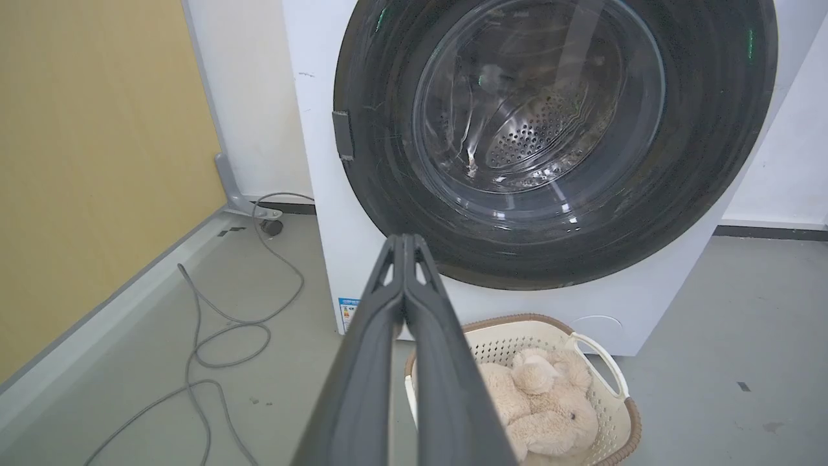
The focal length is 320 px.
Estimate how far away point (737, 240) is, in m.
1.01
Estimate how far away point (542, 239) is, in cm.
46.8
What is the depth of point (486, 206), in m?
0.50
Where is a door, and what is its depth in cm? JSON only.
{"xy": [555, 142], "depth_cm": 45.8}
